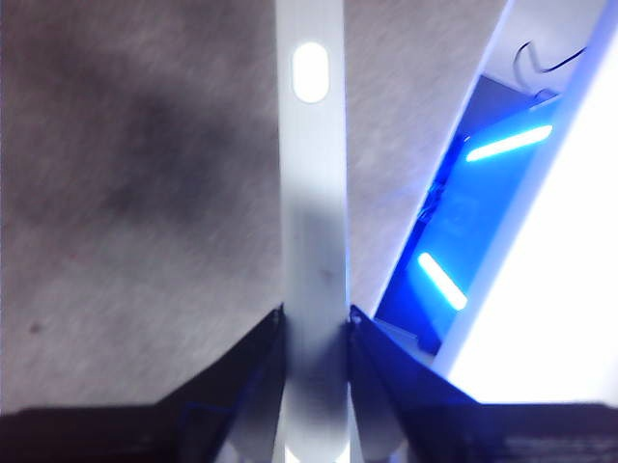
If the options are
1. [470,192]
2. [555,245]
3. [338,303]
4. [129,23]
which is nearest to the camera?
[338,303]

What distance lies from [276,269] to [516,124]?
0.562m

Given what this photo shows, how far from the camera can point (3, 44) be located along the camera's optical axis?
0.200 metres

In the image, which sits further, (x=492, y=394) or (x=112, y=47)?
(x=492, y=394)

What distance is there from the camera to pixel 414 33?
20.6 cm

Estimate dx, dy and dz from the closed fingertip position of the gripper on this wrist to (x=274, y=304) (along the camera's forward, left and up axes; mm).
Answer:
(98, 22, -7)

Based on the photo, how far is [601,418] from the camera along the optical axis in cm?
5.5

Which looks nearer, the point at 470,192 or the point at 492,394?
the point at 492,394

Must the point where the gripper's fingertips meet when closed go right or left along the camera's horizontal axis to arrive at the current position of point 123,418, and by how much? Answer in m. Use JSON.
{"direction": "left", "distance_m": 0.025}

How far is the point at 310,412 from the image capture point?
11.3 cm

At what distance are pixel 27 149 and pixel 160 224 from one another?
70mm

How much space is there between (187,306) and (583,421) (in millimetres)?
193

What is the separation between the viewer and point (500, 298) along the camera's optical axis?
22.6cm

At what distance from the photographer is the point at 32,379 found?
0.732ft

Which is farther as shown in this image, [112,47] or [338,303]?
[112,47]

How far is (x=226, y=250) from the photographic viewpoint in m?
0.217

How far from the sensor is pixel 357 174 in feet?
0.702

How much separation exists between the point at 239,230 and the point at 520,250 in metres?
0.142

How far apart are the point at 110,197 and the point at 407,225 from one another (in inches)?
5.72

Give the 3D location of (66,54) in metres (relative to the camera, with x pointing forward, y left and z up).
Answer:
(0.202, 0.115, 0.082)

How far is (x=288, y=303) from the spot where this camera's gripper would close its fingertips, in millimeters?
17

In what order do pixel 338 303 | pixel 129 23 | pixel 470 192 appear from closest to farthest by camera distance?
1. pixel 338 303
2. pixel 129 23
3. pixel 470 192

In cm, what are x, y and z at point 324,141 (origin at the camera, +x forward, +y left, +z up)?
(11.0, -0.2, 2.3)

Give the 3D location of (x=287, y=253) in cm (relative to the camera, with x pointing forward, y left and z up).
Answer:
(11.3, 0.7, -0.5)

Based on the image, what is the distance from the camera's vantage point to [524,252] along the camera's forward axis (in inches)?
8.79

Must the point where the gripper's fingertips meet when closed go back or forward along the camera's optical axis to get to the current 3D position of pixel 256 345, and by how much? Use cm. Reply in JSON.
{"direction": "back", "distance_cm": 2.1}

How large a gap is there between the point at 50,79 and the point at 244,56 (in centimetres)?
9.0
